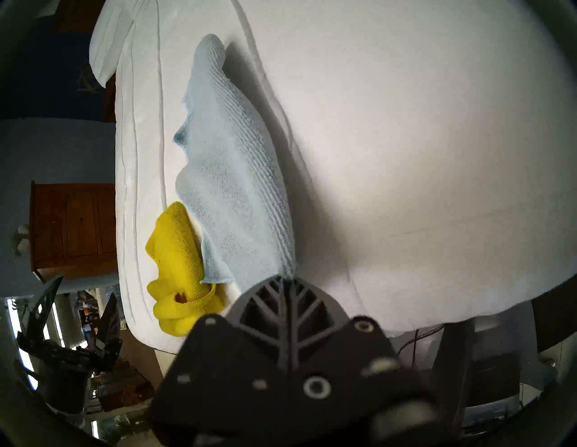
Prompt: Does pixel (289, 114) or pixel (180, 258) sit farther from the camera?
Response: pixel (180, 258)

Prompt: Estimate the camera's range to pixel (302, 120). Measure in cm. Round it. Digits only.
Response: 14

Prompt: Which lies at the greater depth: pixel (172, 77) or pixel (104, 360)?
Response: pixel (172, 77)

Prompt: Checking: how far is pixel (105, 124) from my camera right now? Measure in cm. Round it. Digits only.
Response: 201

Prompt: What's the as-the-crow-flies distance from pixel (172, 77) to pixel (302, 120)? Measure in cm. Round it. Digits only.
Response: 36

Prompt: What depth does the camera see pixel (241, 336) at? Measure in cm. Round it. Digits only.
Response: 7

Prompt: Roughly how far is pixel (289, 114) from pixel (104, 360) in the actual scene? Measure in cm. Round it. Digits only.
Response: 37

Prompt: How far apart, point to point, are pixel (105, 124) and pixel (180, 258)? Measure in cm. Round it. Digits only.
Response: 274

